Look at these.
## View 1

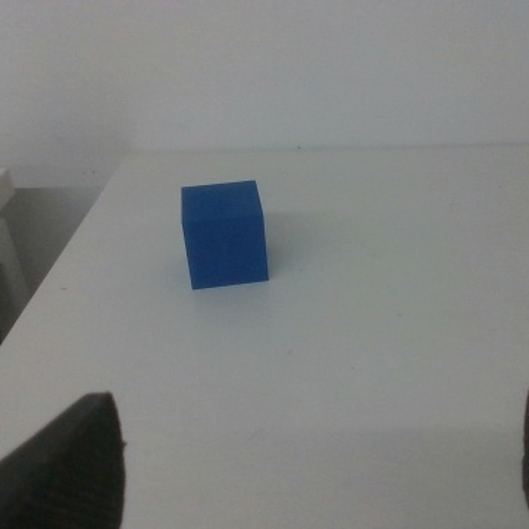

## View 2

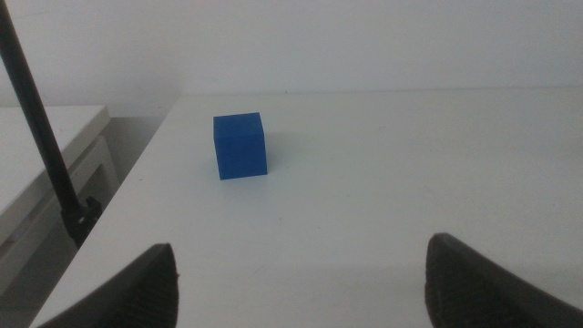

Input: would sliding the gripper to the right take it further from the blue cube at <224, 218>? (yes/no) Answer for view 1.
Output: Yes
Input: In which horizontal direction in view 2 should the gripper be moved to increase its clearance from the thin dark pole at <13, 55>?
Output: Right
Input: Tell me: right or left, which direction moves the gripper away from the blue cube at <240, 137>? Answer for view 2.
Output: Right
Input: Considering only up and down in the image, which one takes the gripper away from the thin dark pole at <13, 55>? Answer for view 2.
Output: Down
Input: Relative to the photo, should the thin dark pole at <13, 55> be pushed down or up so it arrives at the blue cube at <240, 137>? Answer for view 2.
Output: Down
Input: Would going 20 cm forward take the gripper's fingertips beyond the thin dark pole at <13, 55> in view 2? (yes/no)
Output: No
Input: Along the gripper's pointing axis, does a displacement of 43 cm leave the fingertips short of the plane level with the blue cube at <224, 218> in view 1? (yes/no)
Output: No
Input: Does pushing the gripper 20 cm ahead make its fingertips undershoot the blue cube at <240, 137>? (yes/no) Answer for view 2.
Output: Yes
